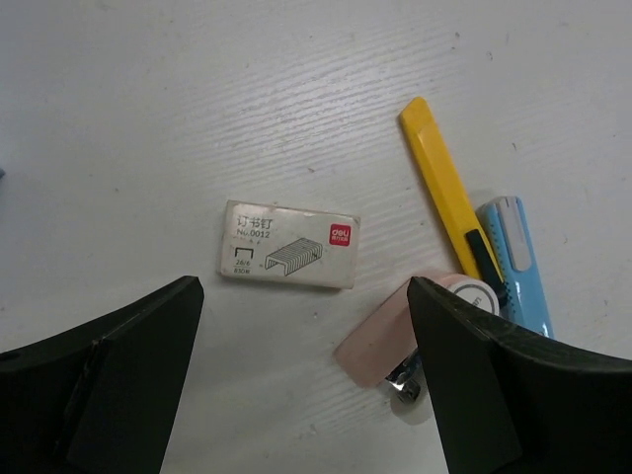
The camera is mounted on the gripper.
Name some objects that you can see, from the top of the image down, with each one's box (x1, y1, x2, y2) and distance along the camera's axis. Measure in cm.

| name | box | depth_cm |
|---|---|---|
| yellow utility knife | [400, 98, 505, 300] | 17.0 |
| blue utility knife | [479, 197, 554, 339] | 17.0 |
| white staples box | [219, 200, 360, 288] | 15.0 |

